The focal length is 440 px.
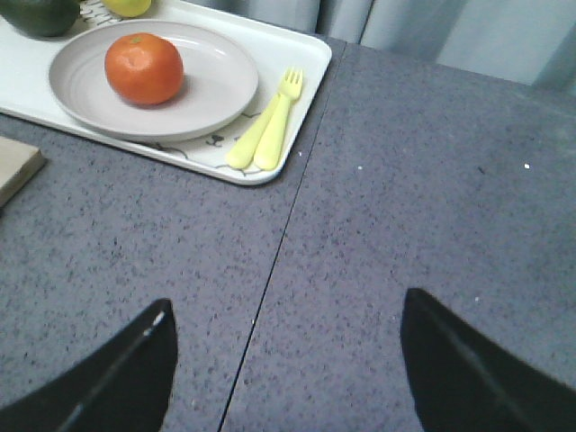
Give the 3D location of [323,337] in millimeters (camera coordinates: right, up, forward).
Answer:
(22, -88, 296)

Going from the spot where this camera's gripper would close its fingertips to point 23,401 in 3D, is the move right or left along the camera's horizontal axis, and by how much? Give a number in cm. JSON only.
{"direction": "left", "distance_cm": 4.3}

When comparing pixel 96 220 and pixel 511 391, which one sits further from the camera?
pixel 96 220

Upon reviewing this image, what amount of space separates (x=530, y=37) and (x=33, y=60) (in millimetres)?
553

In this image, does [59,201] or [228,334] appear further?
[59,201]

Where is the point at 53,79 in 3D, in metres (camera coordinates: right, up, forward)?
(-0.218, 0.117, 0.409)

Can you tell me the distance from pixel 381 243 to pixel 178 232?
0.161m

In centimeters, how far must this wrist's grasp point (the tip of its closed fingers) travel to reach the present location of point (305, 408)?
17.3

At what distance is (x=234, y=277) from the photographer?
0.318 meters

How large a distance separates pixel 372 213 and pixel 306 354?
0.140m

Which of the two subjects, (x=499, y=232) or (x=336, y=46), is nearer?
(x=499, y=232)

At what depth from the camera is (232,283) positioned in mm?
315

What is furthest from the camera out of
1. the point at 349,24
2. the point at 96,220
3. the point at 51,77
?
the point at 349,24

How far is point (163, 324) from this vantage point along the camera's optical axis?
0.101m

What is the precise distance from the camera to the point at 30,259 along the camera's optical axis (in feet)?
1.018

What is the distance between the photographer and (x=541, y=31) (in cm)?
50.7

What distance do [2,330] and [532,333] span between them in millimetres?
353

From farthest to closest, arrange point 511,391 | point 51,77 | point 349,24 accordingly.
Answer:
point 349,24 > point 51,77 > point 511,391

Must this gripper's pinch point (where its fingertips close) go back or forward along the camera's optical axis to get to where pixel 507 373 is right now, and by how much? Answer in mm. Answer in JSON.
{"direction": "back", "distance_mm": 42}

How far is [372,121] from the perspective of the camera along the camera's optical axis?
465mm

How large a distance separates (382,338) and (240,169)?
184 millimetres

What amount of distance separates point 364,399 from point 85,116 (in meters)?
0.332

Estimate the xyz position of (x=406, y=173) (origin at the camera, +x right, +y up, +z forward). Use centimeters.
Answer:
(10.9, 3.1, 41.7)

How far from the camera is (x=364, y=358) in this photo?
29.0cm

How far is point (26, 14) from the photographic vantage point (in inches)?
18.20

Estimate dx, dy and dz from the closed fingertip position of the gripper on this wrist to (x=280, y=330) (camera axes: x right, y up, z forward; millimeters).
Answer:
(-8, -52, 179)

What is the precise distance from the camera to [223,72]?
19.22 inches
